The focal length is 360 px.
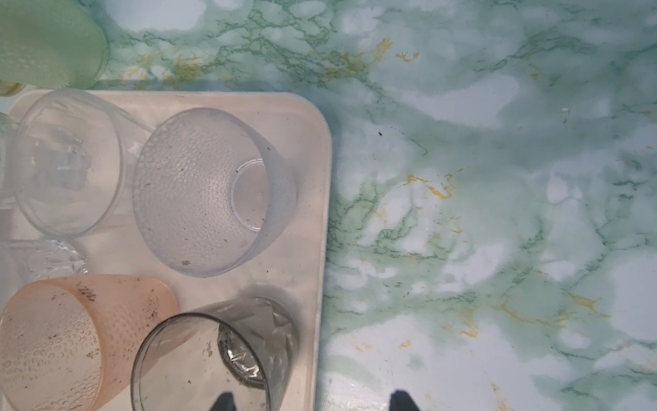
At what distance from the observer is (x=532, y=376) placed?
8.42 inches

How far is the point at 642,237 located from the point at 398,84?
15.4 centimetres

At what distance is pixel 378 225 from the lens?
0.23 meters

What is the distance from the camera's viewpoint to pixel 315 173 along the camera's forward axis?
235 mm

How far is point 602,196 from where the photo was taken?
208mm

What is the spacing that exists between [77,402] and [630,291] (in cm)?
31.1

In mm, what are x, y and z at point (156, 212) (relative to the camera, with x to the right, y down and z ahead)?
(-89, 3, 184)

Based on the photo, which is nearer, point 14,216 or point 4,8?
point 4,8

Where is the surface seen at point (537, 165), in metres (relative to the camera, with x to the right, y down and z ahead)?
(0.119, -0.021, 0.214)

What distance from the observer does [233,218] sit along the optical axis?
24.2 centimetres

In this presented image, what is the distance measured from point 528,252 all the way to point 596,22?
0.412ft

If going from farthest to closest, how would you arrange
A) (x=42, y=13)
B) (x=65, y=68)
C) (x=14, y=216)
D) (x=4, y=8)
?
1. (x=14, y=216)
2. (x=65, y=68)
3. (x=42, y=13)
4. (x=4, y=8)

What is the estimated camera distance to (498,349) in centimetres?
21.7

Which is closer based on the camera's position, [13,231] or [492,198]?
[492,198]

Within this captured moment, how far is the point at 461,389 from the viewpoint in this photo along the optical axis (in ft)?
0.72

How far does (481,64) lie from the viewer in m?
0.22

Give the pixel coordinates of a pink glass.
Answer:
[55, 350]

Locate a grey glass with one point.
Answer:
[191, 372]

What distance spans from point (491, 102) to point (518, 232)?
73 mm
